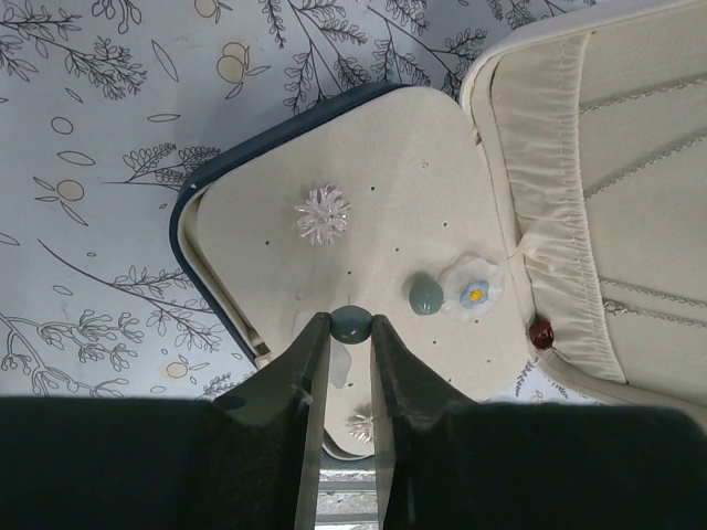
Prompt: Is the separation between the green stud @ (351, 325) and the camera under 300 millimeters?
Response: Yes

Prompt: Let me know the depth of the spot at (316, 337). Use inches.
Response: 5 inches

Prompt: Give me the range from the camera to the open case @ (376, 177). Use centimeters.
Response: 15 centimeters

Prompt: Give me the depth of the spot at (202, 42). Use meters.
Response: 0.15 meters

